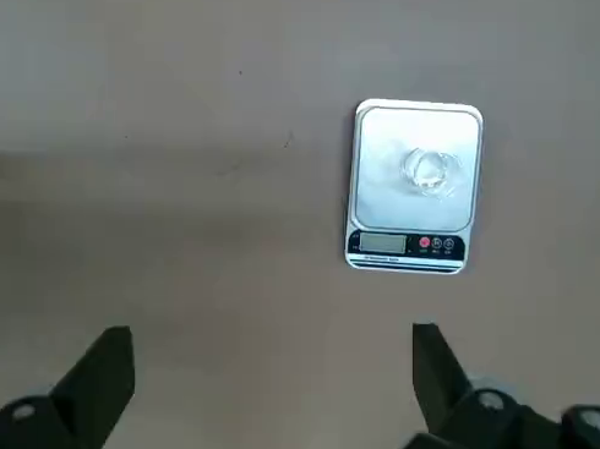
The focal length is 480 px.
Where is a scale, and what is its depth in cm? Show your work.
Position in the image: (416, 149)
Edges: (407, 271), (420, 101)
Apparent size = √((420 - 407)² + (271 - 101)²) = 170 px
Actual size ≈ 20.2 cm
Depth = focal length · actual size / apparent size = 480 · 20.2 / 170 = 57.0 cm
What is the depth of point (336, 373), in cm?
60.0
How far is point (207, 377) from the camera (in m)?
0.60
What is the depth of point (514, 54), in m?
0.56
